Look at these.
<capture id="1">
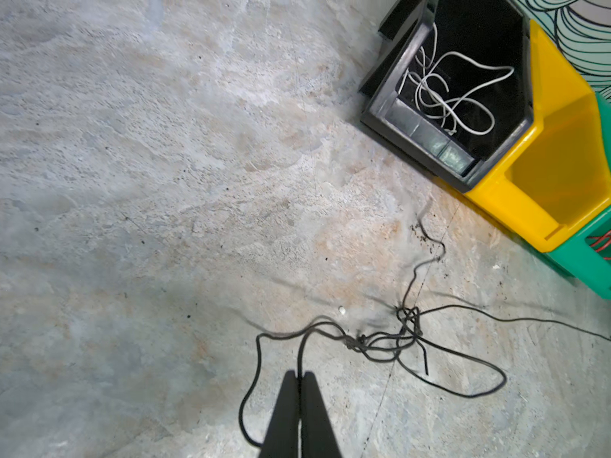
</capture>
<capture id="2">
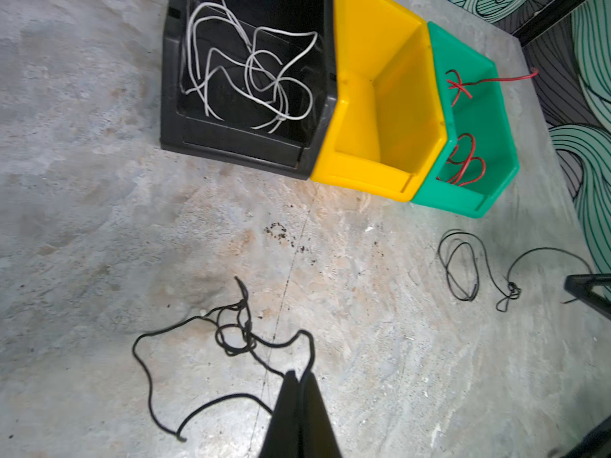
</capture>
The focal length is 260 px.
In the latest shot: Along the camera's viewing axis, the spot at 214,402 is 7.1 inches out.
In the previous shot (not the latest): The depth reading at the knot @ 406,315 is 8.3 inches.
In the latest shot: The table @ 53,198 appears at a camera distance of 6.7 inches.
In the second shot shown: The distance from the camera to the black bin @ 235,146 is 7.9 inches.
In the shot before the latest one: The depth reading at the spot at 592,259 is 11.1 inches.
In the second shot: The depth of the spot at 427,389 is 10.6 inches.
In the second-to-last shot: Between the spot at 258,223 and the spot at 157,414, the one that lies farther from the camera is the spot at 258,223.
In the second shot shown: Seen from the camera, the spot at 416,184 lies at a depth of 10.7 inches.
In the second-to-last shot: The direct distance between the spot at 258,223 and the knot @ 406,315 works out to 5.4 inches.
